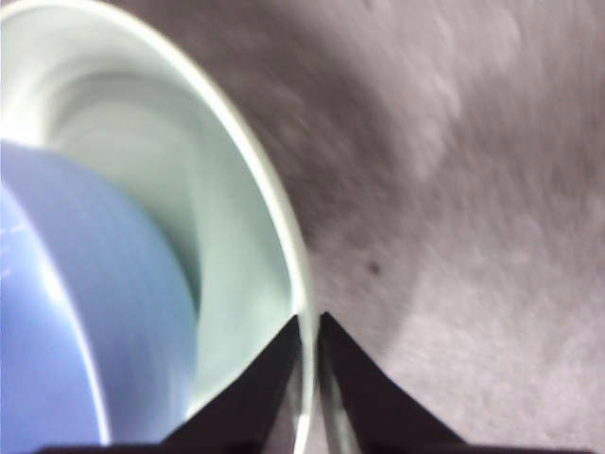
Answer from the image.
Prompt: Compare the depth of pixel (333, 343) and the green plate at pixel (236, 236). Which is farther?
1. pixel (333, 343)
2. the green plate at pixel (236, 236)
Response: 2. the green plate at pixel (236, 236)

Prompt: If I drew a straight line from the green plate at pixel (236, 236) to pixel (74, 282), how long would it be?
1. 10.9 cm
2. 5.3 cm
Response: 2. 5.3 cm

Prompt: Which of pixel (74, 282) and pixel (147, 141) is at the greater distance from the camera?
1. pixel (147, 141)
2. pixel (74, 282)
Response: 1. pixel (147, 141)

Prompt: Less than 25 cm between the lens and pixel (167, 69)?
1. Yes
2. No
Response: 1. Yes

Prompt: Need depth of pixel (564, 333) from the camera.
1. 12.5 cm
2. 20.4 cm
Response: 1. 12.5 cm

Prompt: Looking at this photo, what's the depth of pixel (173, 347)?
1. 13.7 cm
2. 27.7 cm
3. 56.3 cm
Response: 1. 13.7 cm

